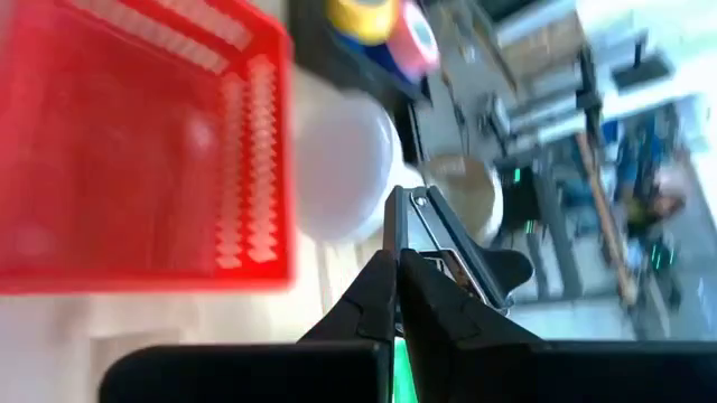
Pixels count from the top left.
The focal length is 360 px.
Find the distance between the point at (38, 87) and the camera. Measure in m. Number only.
0.16
I want the one farther from the camera, the point at (661, 165) or the point at (466, 20).
point at (466, 20)
How far back from the lens is the point at (579, 314) (m)? Number only.
2.70
Please verify whether the lens is less than 2 m from the point at (648, 56).
No.
The point at (371, 226) — depth (m)? Number only.
0.21
Depth estimate for the point at (443, 335), please. Measure in m. Number only.
0.06
